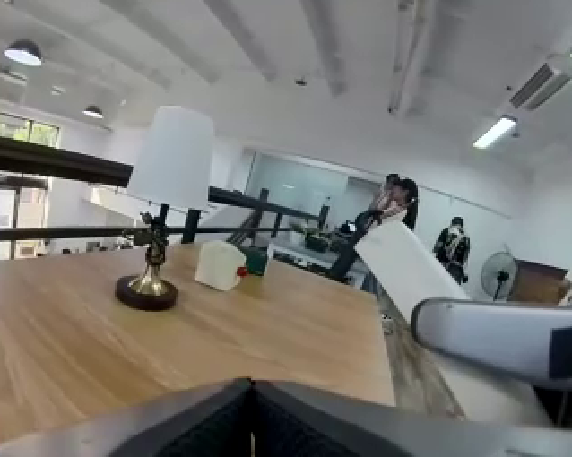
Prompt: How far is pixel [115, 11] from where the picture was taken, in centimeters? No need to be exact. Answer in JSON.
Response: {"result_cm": 318}

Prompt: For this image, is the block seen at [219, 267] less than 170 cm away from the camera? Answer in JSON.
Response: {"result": true}

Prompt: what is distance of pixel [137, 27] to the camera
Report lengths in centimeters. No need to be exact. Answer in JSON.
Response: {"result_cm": 359}

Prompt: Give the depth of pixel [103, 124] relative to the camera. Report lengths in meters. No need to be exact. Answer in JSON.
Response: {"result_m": 5.61}

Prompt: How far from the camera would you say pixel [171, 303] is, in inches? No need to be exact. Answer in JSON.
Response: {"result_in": 20}

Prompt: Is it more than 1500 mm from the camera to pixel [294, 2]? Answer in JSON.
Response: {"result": true}

